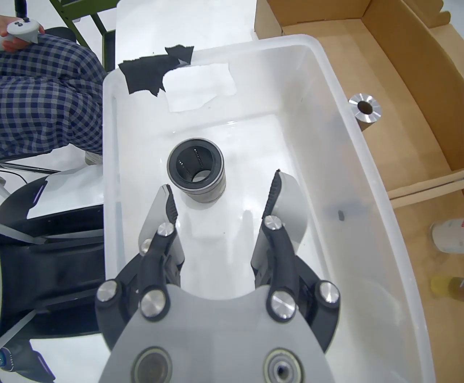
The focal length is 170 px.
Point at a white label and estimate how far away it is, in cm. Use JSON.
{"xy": [198, 87], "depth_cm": 17.9}
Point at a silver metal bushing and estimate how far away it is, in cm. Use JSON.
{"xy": [365, 111], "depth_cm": 18.6}
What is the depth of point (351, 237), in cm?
14.5
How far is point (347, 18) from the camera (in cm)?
27.9
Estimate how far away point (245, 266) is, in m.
0.196
